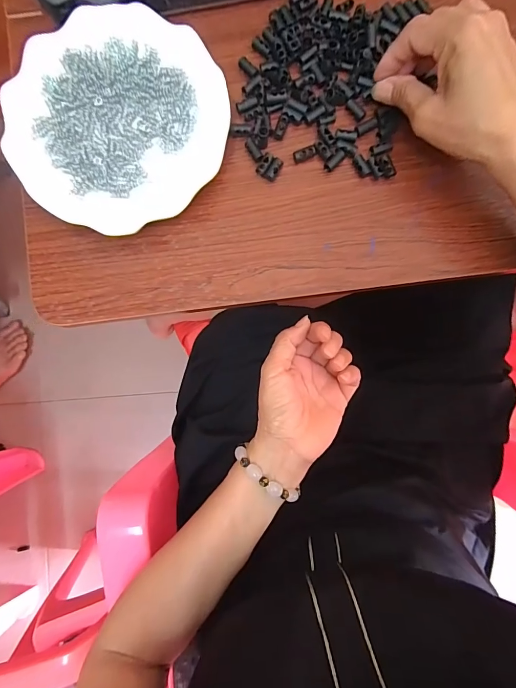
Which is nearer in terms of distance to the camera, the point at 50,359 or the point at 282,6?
the point at 282,6

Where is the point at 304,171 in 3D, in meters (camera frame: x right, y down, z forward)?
(0.042, -0.153, 0.325)

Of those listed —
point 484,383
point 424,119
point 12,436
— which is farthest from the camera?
point 12,436

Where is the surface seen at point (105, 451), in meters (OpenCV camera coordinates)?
(-0.371, 0.262, 0.866)

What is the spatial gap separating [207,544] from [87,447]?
0.669 m

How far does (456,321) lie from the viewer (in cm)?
45.1

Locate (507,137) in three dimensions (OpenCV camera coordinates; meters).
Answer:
(0.170, -0.140, 0.253)

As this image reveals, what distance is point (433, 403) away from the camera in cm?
46.5

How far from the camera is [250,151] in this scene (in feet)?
1.050

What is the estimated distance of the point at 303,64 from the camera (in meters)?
0.324

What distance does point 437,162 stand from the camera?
12.89 inches

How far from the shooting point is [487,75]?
0.248 m

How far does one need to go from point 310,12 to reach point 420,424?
45.1 centimetres

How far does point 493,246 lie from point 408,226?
0.250 ft

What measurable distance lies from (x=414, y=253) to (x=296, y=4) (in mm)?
244

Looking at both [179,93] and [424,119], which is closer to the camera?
[424,119]

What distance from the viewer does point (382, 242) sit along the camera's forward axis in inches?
12.62

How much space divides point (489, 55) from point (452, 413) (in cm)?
36.0

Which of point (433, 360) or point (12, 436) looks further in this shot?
point (12, 436)

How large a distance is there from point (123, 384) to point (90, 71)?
0.697 meters

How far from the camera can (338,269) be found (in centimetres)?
31.9

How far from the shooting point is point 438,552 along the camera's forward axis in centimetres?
33.0

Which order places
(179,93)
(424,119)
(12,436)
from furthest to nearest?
(12,436)
(179,93)
(424,119)
